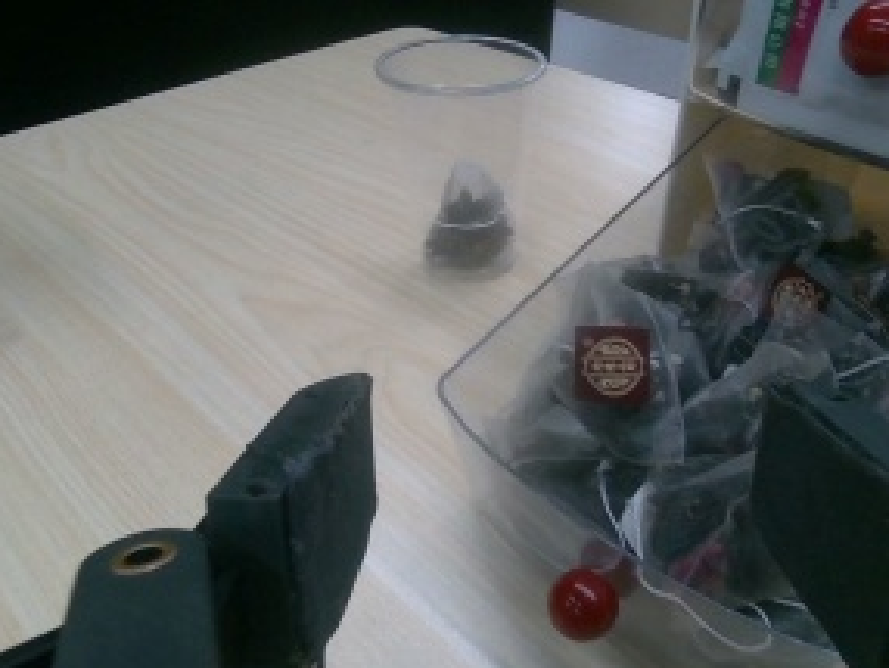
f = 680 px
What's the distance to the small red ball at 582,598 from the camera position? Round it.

6 in

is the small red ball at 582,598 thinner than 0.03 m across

yes

